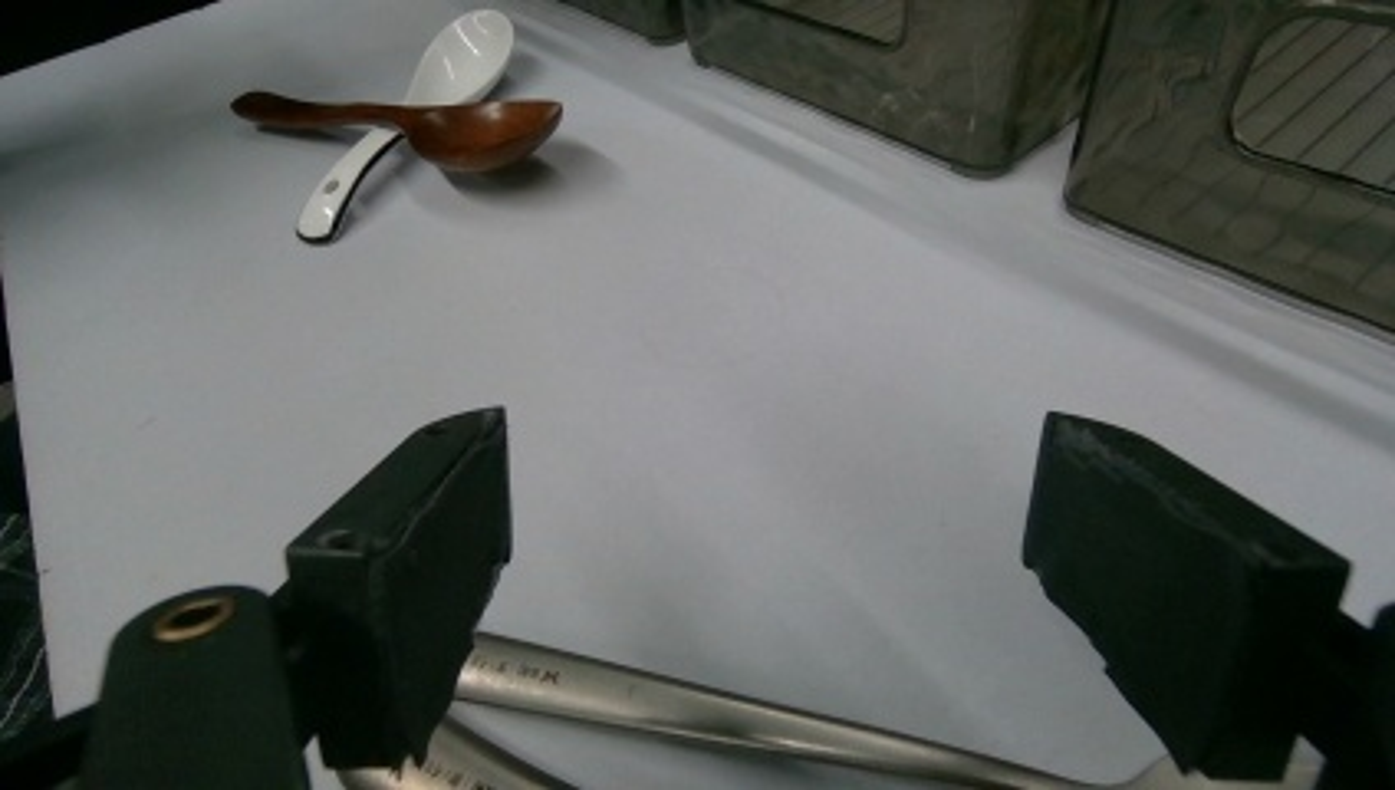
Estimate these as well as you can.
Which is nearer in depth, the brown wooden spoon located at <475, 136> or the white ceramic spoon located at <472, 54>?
brown wooden spoon
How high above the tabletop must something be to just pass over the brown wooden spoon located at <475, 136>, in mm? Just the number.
22
